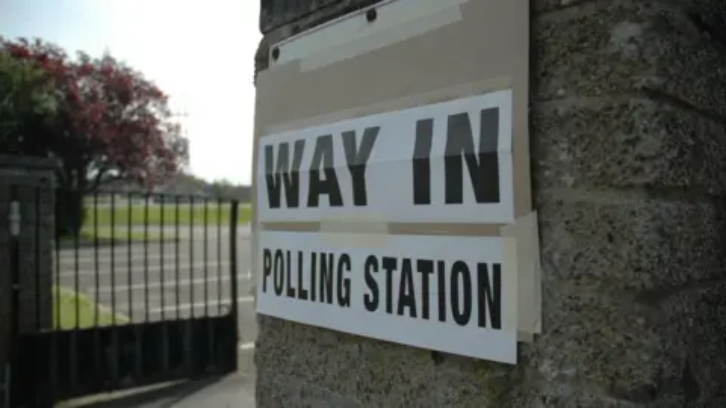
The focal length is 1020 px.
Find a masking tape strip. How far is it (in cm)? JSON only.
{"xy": [392, 105], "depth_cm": 160.0}
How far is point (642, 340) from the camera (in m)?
1.395
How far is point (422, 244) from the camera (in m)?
1.553
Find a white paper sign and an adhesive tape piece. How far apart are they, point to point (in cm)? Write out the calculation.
White paper sign: at (394, 289), depth ≈ 158.7 cm
Adhesive tape piece: at (525, 274), depth ≈ 146.3 cm
Gap across the image ≈ 18.8 cm
Depth gap = 158.7 - 146.3 = 12.4 cm
Total distance = √(gap across the image² + depth gap²) = √(18.8² + 12.4²) = 22.5 cm
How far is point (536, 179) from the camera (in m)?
1.463
